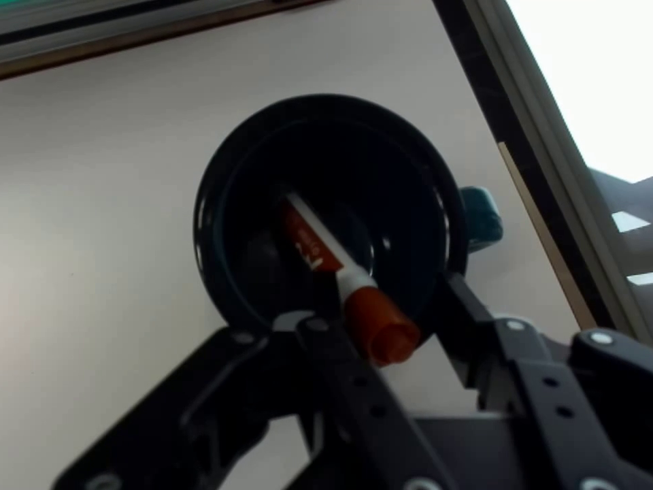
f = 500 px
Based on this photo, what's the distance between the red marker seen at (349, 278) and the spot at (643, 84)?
103 cm
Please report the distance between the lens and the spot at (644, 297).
It's 110 cm away.
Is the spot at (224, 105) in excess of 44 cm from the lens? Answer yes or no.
no
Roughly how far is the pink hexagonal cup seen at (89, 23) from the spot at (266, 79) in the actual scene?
I can't tell, because I don't see any pink hexagonal cup.
